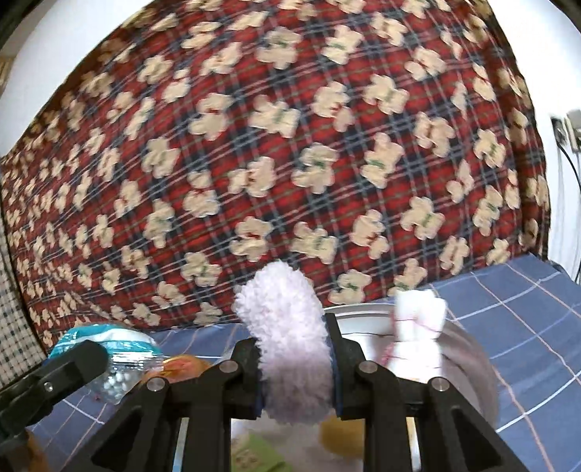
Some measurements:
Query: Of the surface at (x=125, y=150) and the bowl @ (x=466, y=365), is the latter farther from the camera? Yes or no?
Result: No
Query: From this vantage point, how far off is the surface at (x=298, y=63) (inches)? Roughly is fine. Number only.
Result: 12
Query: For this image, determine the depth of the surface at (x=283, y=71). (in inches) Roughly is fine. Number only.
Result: 12
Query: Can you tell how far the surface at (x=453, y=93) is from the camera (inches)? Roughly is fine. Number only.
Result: 11
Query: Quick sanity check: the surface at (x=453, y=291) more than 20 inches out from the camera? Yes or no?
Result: No
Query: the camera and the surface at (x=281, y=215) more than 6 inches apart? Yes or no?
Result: Yes
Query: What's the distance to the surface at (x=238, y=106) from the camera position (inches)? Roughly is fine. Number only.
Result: 13
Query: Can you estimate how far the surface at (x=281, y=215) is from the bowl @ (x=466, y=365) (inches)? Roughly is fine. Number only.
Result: 12
